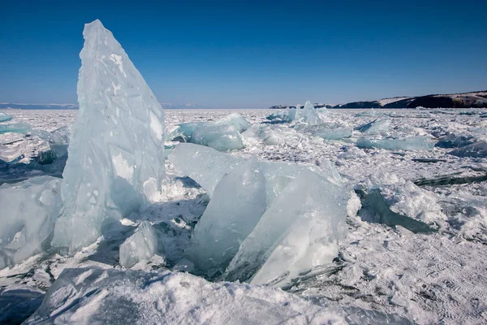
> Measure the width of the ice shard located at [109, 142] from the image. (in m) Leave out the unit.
0.57
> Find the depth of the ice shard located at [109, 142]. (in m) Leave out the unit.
1.93
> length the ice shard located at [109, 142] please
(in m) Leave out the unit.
1.30
